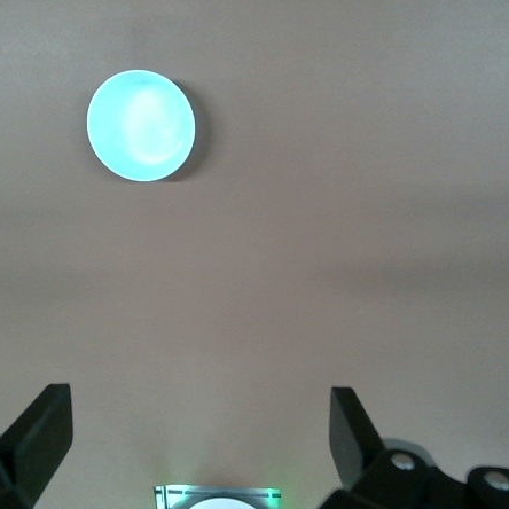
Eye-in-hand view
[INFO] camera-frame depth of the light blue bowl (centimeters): 53
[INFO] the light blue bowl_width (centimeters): 12
